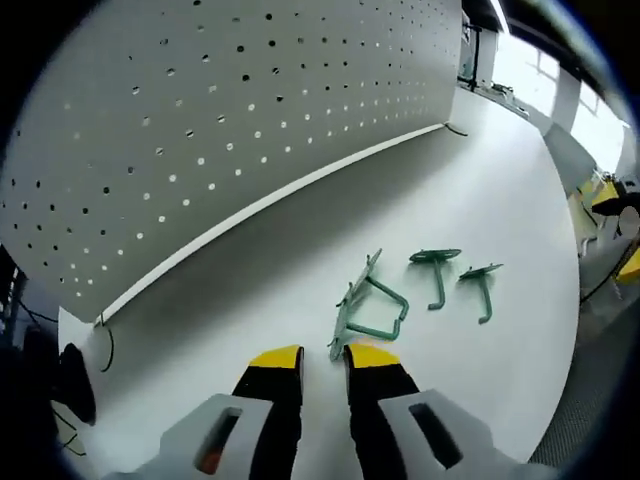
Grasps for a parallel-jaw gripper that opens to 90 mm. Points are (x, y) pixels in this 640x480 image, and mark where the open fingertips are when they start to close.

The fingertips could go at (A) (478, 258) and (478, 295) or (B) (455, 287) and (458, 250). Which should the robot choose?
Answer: A

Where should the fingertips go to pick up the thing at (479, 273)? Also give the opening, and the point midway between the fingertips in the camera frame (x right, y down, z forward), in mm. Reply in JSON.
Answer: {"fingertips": [[472, 262], [482, 290]], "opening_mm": 27, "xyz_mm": [130, 25, 140]}

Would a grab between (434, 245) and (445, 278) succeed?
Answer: Yes

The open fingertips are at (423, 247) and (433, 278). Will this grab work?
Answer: Yes

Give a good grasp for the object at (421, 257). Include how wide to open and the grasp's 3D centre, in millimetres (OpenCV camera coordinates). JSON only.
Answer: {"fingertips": [[429, 248], [438, 276]], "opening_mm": 27, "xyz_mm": [89, 12, 152]}

